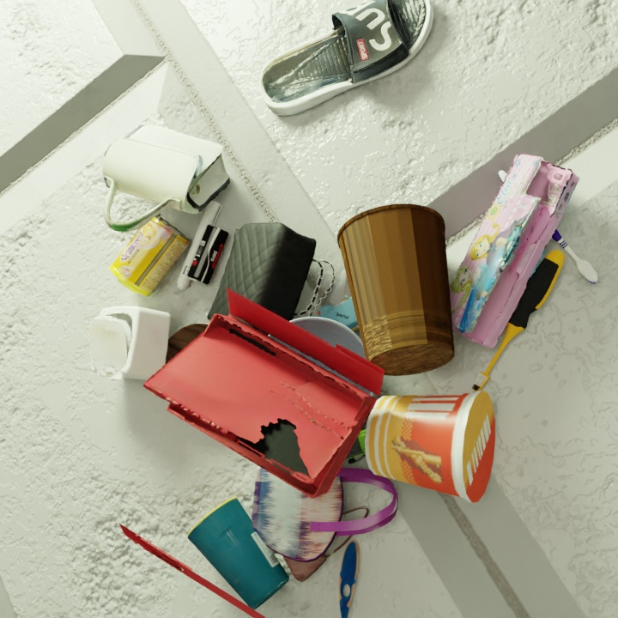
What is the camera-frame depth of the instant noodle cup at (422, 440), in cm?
91.1
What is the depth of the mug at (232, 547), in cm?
97.6
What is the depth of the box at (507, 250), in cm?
93.3
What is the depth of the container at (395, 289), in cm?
92.6
